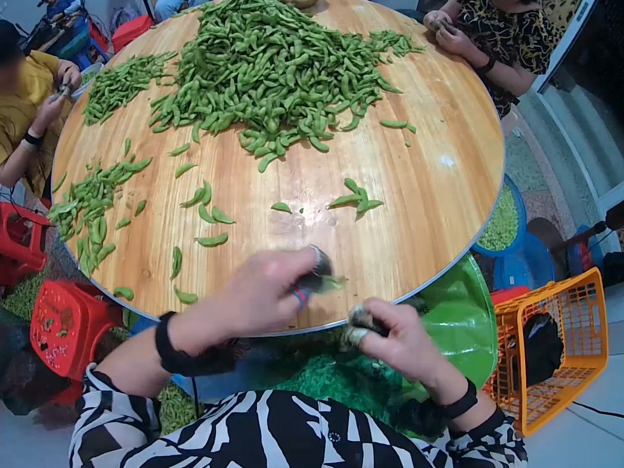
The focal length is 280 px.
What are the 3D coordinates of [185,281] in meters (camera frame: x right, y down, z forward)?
(-0.183, 0.067, 0.371)

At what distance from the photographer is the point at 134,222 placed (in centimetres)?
39.9

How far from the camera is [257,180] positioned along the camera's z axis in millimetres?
432

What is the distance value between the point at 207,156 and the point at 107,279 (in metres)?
0.27

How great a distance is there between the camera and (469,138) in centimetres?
48.7

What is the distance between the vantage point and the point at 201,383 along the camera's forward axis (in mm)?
380

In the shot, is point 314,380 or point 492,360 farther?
point 492,360

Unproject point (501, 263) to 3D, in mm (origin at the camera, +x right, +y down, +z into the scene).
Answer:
(858, 116, 1040)

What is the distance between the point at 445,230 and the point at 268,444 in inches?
15.50

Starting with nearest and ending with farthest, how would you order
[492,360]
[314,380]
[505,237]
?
[314,380], [492,360], [505,237]

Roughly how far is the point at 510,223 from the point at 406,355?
2.801 feet

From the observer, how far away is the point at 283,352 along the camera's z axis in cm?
45.9

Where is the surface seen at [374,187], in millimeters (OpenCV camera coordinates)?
(100, -75, 437)

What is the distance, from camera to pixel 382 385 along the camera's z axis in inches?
15.65

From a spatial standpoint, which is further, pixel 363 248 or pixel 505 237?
pixel 505 237

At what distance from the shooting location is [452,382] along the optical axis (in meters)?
0.25

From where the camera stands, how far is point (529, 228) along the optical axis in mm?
1291

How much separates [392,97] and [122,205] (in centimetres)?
56.4

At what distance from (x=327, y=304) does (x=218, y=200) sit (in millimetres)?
229

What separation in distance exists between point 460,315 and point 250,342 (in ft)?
1.29

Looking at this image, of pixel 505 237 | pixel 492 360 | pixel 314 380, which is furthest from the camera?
pixel 505 237

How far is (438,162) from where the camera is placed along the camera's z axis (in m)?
0.46
